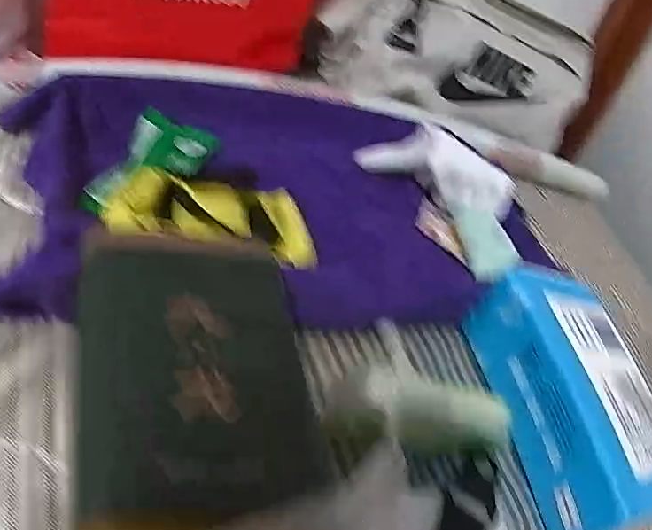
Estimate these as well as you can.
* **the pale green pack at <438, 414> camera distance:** 21.1 centimetres
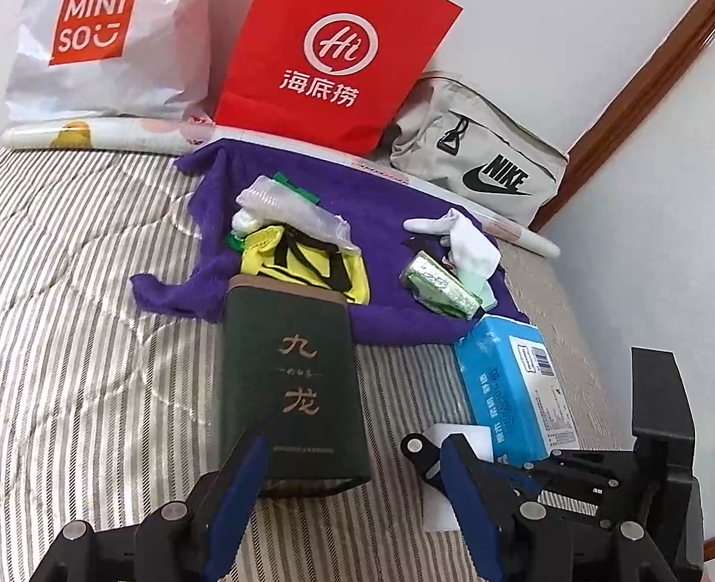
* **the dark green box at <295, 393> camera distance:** 17.4 centimetres
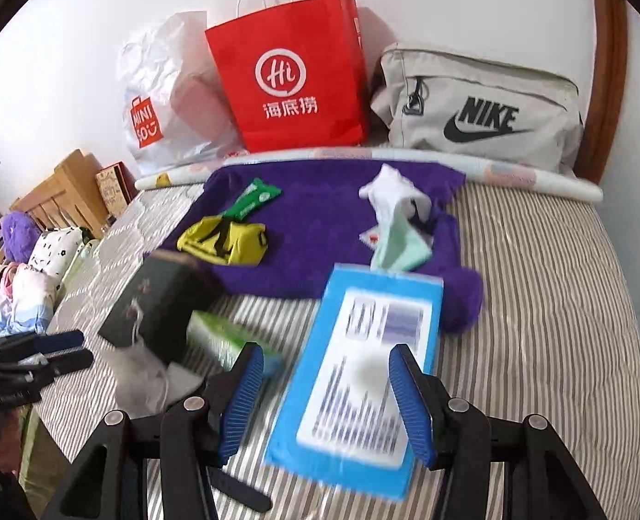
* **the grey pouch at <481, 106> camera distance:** 30.8 centimetres
